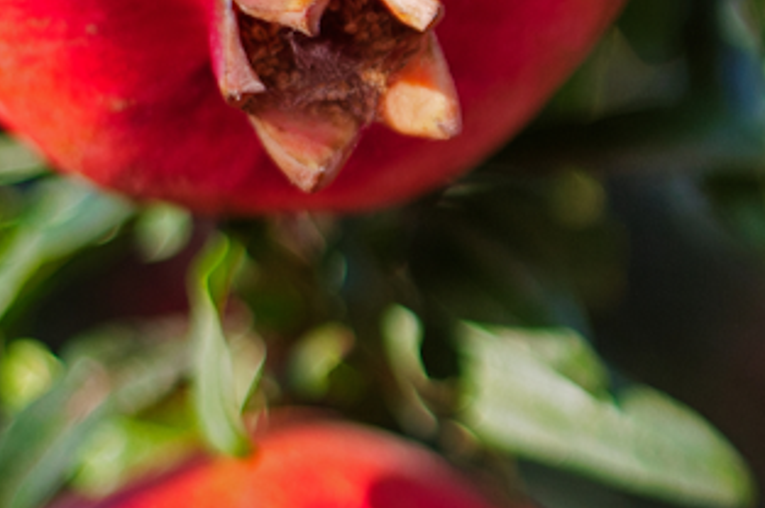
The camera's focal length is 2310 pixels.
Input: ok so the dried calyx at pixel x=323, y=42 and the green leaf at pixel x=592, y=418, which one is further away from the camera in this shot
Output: The green leaf.
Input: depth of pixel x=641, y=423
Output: 304 millimeters.
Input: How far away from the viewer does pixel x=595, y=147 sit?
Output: 325 millimeters.
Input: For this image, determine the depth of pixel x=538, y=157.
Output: 330 millimeters.
